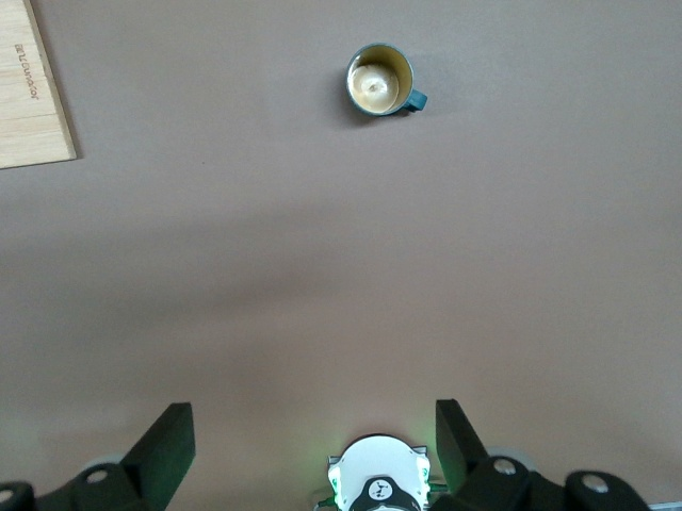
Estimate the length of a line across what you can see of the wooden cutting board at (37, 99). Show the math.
Physical span ~ 17.9 cm
Edges: (37, 29), (37, 163)
Span in the image = 163 - 29 = 134 px
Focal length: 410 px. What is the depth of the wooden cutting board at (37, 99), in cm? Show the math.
Depth = focal length * physical span / span in the image = 410 * 17.9 / 134 = 54.8 cm
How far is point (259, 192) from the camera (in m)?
0.622
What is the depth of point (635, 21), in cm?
55.8
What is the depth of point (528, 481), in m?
0.099
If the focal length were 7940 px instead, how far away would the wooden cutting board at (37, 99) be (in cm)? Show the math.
Depth = focal length * physical span / span in the image = 7940 * 17.9 / 134 = 1060.6 cm
